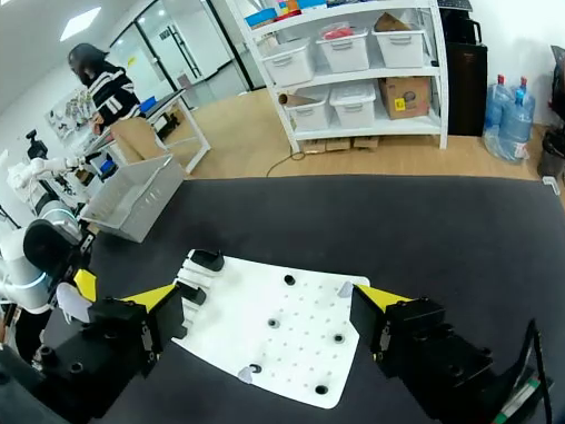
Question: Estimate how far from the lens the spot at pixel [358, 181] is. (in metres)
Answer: 0.375 metres

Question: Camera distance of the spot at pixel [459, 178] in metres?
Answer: 0.301 metres

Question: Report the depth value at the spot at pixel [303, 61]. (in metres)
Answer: 1.168 metres

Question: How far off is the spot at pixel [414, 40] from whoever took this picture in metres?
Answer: 0.844 metres

